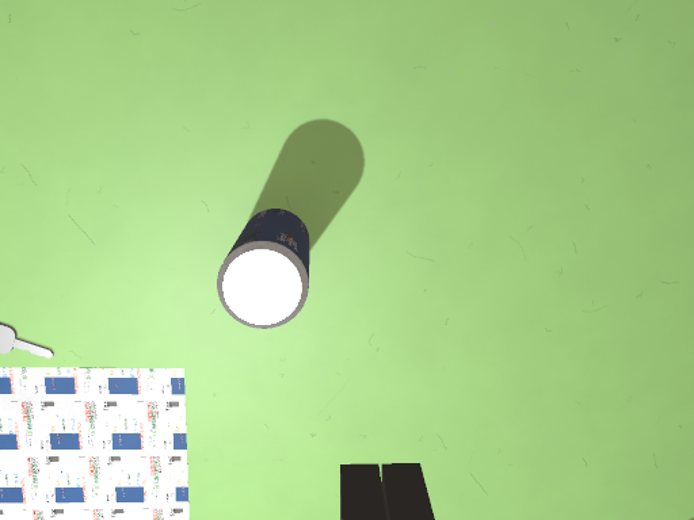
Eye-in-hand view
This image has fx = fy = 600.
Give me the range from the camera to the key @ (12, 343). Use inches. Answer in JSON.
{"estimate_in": 18.8}
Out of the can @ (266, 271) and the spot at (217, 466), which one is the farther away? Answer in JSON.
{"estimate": "spot at (217, 466)"}
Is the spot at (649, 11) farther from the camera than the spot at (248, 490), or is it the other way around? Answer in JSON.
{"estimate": "spot at (248, 490)"}
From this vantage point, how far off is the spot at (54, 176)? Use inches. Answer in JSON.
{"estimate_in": 17.8}
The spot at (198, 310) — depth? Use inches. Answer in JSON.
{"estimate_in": 19.1}
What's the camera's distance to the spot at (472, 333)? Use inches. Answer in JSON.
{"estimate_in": 19.8}
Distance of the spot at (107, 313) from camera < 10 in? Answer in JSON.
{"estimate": false}
